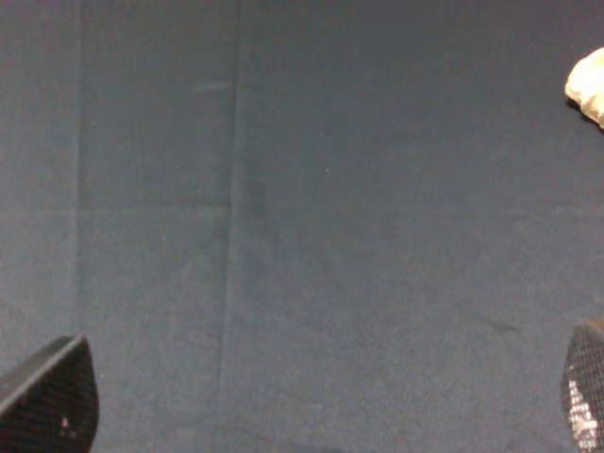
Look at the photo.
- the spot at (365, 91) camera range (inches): 19
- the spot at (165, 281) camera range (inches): 16
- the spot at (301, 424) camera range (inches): 13
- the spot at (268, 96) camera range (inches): 19
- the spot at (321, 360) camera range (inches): 14
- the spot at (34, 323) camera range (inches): 15
